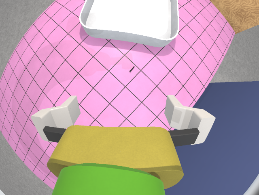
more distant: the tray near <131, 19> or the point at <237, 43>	point at <237, 43>
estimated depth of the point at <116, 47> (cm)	26
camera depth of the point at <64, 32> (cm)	25
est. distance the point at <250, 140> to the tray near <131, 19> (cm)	61
